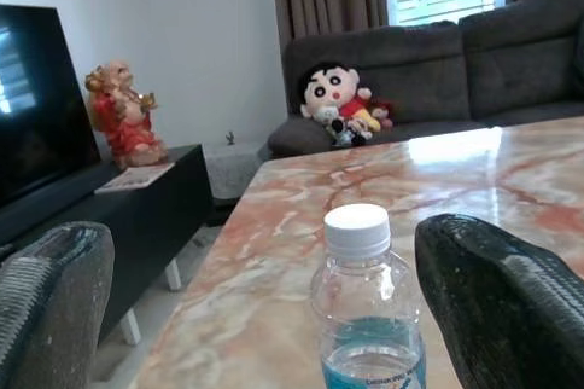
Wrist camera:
What gripper opening do I need for the white cap @ (x=358, y=234)? Answer: Roughly 2.7cm
